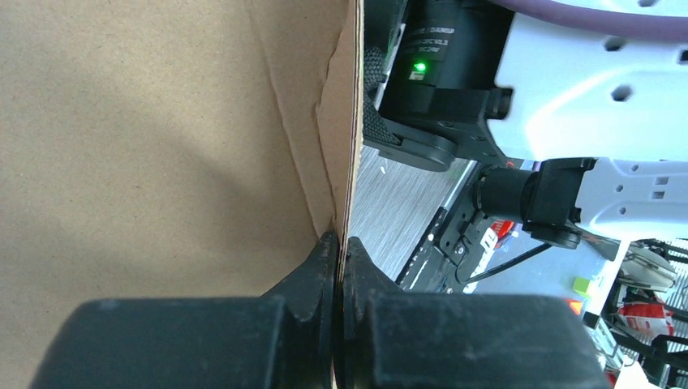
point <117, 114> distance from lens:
0.16 m
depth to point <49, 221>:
0.16 m
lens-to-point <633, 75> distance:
0.11 m
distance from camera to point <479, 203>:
0.42 m
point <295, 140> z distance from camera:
0.17 m
